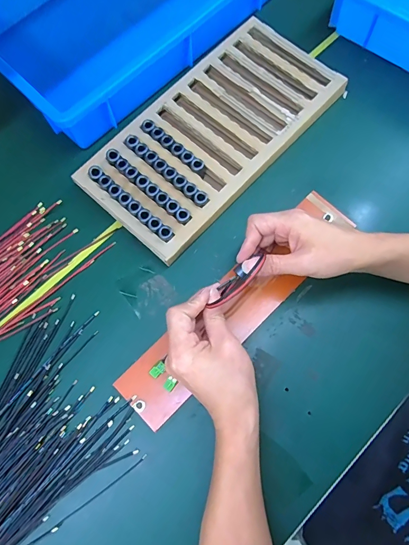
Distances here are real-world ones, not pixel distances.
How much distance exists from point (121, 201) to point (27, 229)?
0.131 meters

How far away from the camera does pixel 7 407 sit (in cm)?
39.3

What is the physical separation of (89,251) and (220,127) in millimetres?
237

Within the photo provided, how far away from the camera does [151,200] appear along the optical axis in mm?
449

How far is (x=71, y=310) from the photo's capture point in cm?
43.3

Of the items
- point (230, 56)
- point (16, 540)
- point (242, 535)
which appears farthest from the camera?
point (230, 56)

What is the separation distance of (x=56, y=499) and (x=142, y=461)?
9.4cm

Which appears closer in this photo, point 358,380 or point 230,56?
point 358,380

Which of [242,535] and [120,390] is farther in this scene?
[120,390]

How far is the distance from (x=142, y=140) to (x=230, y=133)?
0.115 m

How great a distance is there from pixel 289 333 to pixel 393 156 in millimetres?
291

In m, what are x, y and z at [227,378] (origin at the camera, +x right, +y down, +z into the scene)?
(0.022, 0.099, 0.326)

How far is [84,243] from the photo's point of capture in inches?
18.06

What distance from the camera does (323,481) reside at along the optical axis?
1.189 ft

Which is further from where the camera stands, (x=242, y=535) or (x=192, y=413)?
(x=192, y=413)

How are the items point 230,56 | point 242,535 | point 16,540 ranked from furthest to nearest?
point 230,56, point 16,540, point 242,535

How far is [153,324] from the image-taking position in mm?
424

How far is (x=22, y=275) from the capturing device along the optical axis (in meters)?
0.443

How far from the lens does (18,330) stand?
0.425 metres

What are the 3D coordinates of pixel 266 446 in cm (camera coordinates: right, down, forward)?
(6.6, 18.7, 37.3)

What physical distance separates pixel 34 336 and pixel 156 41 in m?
0.446

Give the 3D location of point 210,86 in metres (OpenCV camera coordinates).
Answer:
(0.009, -0.252, 0.494)

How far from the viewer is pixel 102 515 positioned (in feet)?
1.203
